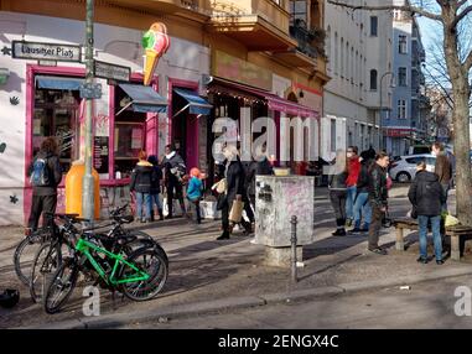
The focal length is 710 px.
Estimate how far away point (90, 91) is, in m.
9.406
